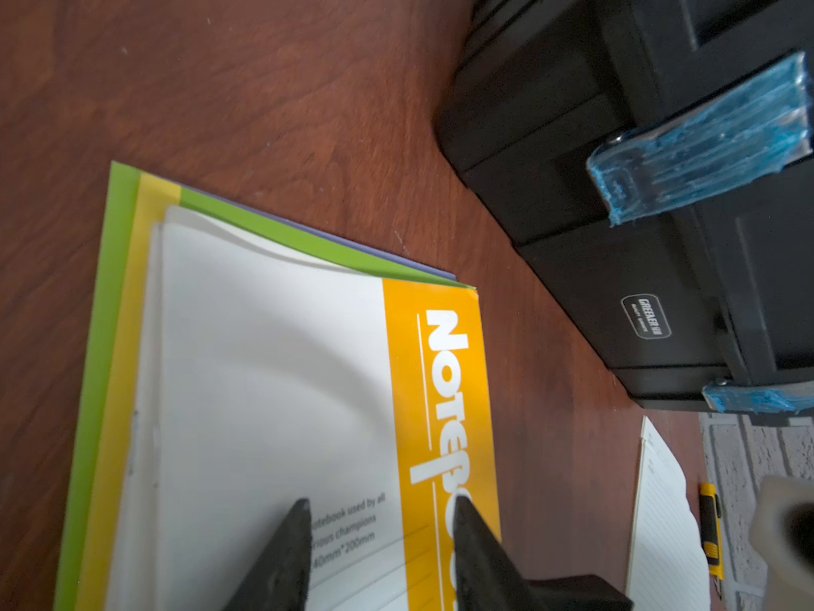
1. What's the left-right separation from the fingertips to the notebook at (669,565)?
Right: 29.8 cm
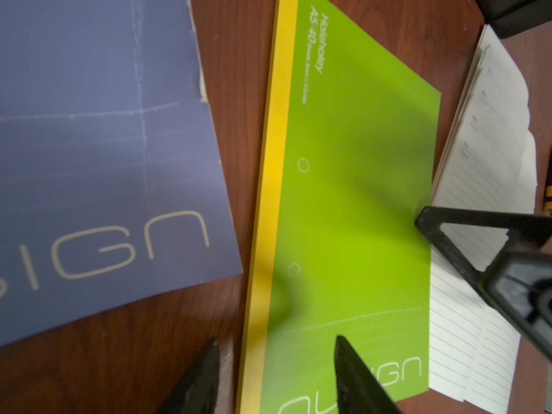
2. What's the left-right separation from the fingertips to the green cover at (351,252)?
Right: 4.3 cm
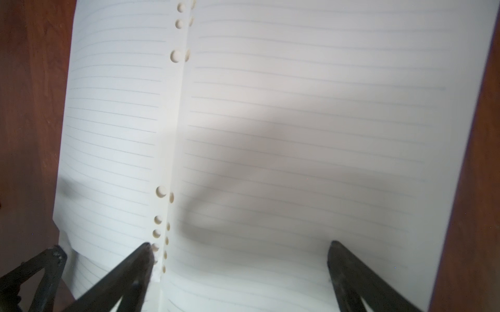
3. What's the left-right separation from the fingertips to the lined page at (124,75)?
Left: 8.7 cm
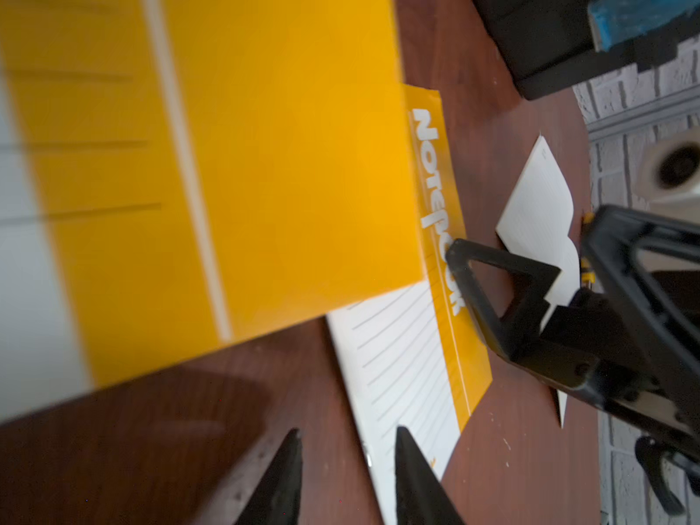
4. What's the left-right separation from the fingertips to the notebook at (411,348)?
Right: 3.2 cm
